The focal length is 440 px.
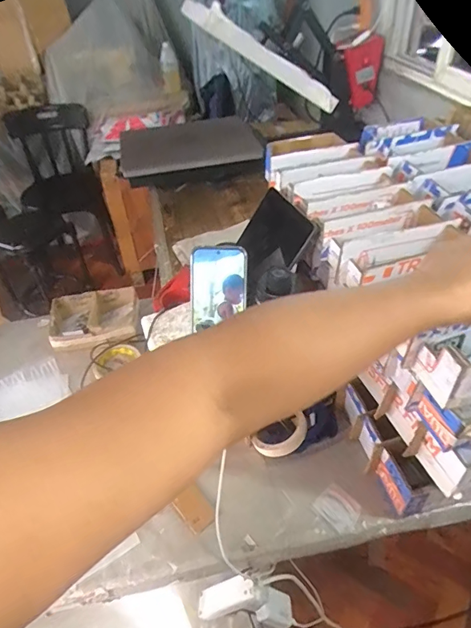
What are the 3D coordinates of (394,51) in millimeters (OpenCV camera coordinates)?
(546, -902, 1521)

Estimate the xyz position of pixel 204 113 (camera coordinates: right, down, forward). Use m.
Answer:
(-0.164, -1.063, 2.347)

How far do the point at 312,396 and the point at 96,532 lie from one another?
182 millimetres

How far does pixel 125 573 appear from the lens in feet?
1.977

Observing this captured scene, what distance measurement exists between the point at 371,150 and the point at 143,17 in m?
2.052

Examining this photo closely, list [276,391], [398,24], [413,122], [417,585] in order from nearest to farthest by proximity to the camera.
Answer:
1. [276,391]
2. [413,122]
3. [417,585]
4. [398,24]

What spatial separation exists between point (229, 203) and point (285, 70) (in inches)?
18.06

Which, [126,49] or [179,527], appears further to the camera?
[126,49]

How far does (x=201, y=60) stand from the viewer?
2.146m

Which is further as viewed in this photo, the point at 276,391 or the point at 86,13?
the point at 86,13

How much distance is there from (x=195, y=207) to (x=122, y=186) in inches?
34.61

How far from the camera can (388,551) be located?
1.359 metres

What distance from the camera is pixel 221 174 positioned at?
62.02 inches

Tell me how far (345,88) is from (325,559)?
60.96 inches

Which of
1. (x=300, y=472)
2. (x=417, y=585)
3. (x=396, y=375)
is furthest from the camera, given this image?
(x=417, y=585)

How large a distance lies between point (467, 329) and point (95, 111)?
7.639 ft

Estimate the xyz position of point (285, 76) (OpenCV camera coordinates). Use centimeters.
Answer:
(16.5, -77.9, 145.2)

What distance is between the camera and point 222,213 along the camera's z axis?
4.687 feet

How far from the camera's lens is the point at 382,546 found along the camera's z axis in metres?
1.370

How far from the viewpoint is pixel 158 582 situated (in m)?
0.615

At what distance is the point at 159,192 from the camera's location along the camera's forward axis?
155.6 cm

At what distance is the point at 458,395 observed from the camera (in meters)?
0.466

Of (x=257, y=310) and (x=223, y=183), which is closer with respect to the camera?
(x=257, y=310)
